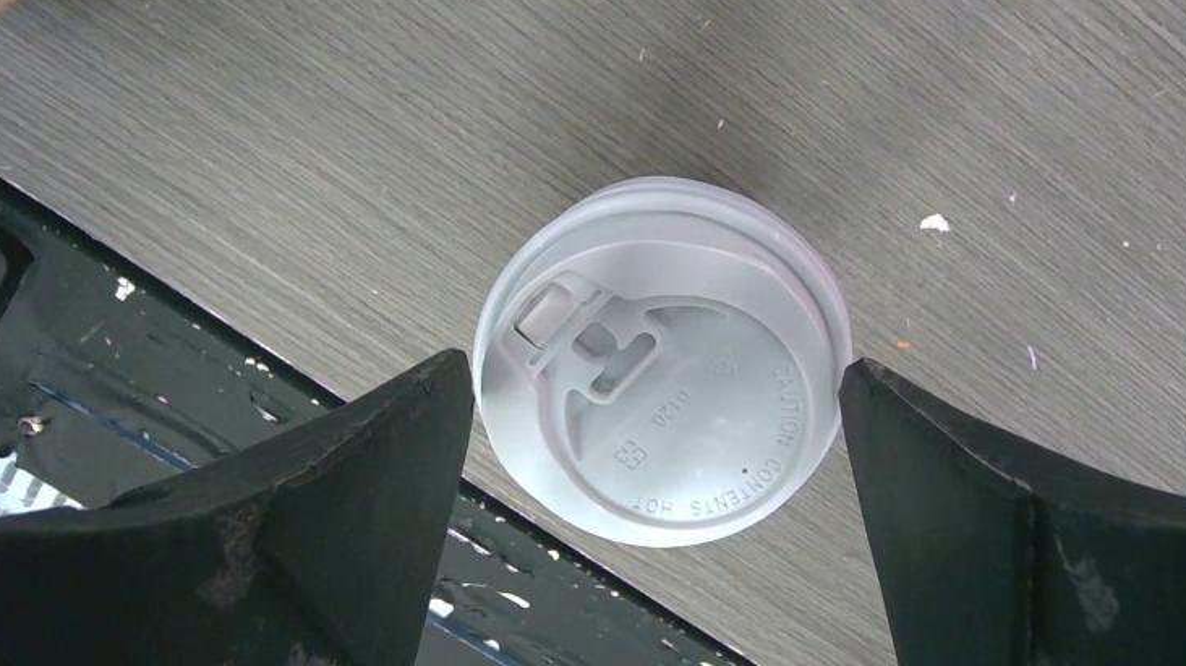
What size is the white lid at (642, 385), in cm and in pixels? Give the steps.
True size ≈ 8.5 cm
Opposite edges: (533, 495), (794, 234)
Size in the image = √((794 - 533)² + (495 - 234)²) = 369 px
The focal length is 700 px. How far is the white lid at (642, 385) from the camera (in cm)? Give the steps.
Distance = focal length × true size / size in the image = 700 × 8.5 / 369 = 16.1 cm
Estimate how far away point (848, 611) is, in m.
0.297
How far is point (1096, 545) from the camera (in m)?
0.062
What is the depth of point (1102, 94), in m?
0.232
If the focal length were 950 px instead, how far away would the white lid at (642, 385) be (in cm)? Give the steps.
Distance = focal length × true size / size in the image = 950 × 8.5 / 369 = 21.9 cm
